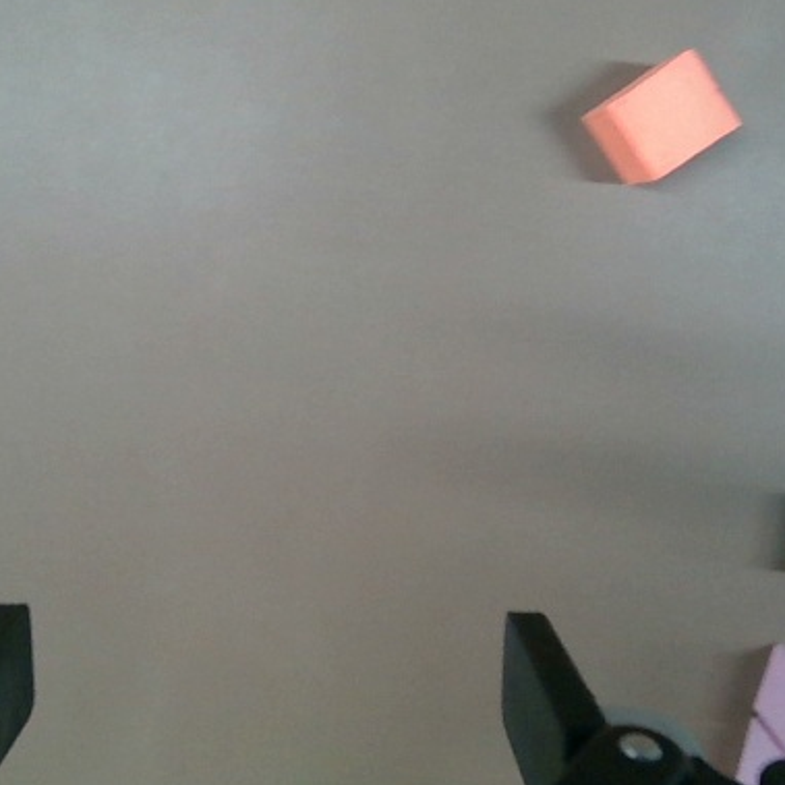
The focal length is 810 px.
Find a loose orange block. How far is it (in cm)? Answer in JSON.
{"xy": [657, 117], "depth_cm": 51.6}
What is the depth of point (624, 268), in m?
0.592
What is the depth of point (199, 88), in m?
0.585
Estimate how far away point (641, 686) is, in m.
0.648
